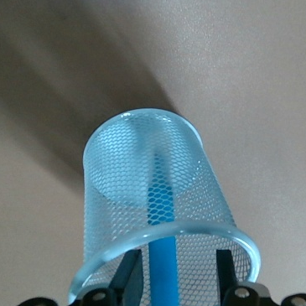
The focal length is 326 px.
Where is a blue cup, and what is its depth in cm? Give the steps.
Pixel: (149, 199)
Edge pixels: (84, 259), (219, 188)
Size in pixels = √((219 - 84)² + (259 - 188)²) = 153 px
True size ≈ 6.7 cm
Depth = focal length × true size / size in pixels = 326 × 6.7 / 153 = 14.3 cm
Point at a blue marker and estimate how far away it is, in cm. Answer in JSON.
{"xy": [160, 283], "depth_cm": 14.5}
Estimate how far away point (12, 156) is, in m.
0.191
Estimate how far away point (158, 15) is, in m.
0.165
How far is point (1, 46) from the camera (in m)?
0.156
